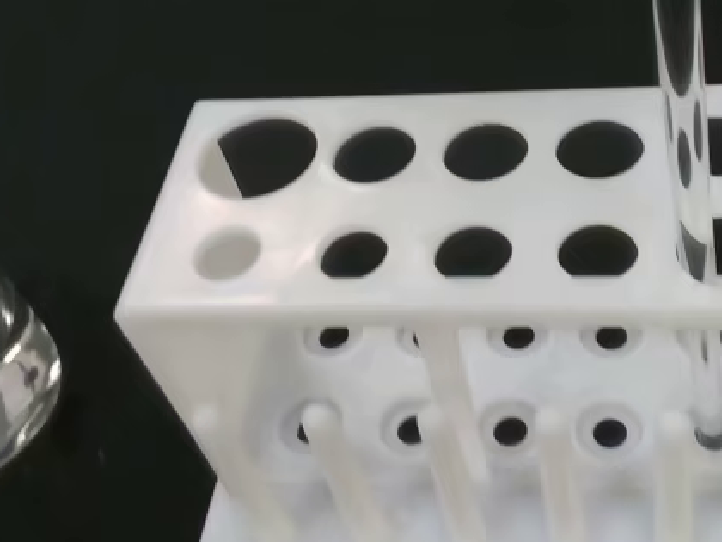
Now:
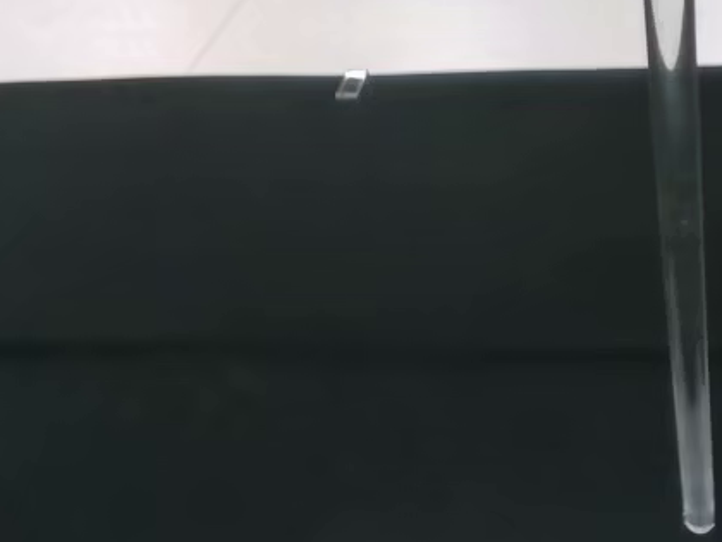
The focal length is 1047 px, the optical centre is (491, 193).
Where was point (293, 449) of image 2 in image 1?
[218, 43]
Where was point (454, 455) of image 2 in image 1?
[408, 37]
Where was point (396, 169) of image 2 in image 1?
out of view
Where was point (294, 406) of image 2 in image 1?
[219, 0]
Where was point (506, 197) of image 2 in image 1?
out of view
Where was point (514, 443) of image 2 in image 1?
[479, 21]
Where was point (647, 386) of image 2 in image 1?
out of view
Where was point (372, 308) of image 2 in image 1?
out of view
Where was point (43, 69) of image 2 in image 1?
out of view
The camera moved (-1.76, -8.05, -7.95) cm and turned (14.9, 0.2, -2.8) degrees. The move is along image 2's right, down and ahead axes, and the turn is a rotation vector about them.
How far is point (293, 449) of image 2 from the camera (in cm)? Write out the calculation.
Same point in image 1: (218, 43)
Lens distortion: small
With the camera's turn undone = (218, 43) rotated by (-14.9, -0.2, 2.8) degrees = (216, 303)
Shift in y = 303 - 449 = -146 px
Pixels from centre = 303 - 193 = 110 px
Depth = (focal length * move down - pixels from centre * move ahead) / shift = (1047 * (-8.05) - 110 * (-7.95)) / (-146) = (-8428.35 - (-874.5)) / (-146) = -7553.85 / (-146) = 51.7 cm
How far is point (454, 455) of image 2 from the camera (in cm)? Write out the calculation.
Same point in image 1: (408, 37)
Lens distortion: small
With the camera's turn undone = (408, 37) rotated by (-14.9, -0.2, 2.8) degrees = (406, 307)
Shift in y = 307 - 455 = -148 px
Pixels from centre = 307 - 193 = 114 px
Depth = (focal length * move down - pixels from centre * move ahead) / shift = (1047 * (-8.05) - 114 * (-7.95)) / (-148) = (-8428.35 - (-906.3)) / (-148) = -7522.05 / (-148) = 50.8 cm
